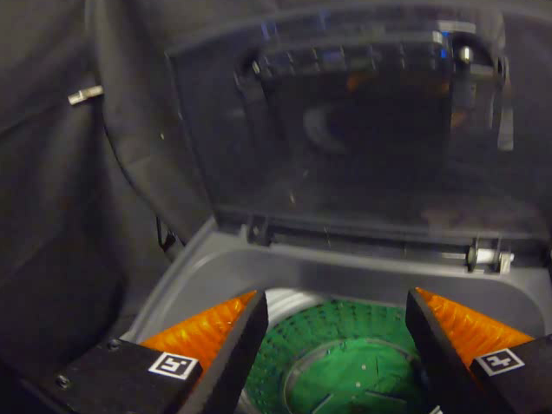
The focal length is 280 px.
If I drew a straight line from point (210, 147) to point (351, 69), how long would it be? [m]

0.16 metres.

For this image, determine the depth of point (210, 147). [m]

0.28 metres.

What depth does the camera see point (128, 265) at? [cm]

98 centimetres.

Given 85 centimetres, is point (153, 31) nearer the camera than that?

Yes.

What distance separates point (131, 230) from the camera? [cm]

93 centimetres.

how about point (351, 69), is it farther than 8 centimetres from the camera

Yes.

